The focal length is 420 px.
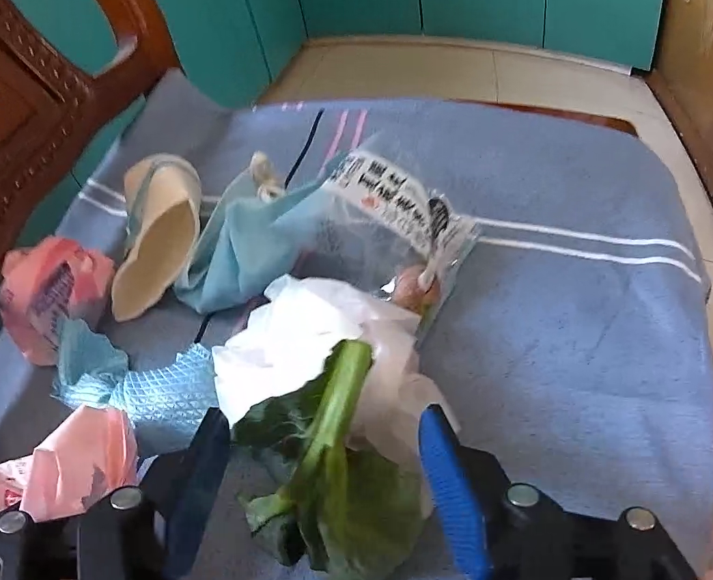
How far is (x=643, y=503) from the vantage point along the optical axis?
0.410 feet

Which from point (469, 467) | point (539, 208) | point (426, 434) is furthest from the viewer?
point (539, 208)

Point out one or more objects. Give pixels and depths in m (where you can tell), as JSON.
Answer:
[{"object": "cushion", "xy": [573, 379], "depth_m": 0.164}, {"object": "tiled floor", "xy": [436, 65], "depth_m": 1.220}, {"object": "green vegetable leaf", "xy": [341, 481], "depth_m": 0.111}, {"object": "clear printed wrapper", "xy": [402, 208]}, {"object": "white plastic bag", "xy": [293, 345], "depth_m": 0.131}]

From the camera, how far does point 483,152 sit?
0.252m

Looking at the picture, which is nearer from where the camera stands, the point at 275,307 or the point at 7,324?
the point at 275,307

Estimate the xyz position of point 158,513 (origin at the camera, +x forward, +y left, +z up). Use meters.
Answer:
(0.068, 0.039, -0.044)

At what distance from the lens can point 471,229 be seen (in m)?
0.214

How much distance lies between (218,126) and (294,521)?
316mm

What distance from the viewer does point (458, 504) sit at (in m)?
0.081

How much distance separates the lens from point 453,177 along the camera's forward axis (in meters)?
0.244

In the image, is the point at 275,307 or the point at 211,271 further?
the point at 211,271

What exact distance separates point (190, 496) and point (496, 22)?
5.086 ft

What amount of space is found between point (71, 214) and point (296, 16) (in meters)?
1.332

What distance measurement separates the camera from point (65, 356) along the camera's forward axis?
187 millimetres

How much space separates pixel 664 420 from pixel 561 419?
5.3 centimetres

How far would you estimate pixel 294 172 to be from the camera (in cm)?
27.2

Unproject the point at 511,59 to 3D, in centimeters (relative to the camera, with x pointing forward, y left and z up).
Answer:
(121.9, -53.9, 78.9)

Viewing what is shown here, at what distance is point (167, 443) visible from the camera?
0.156 m
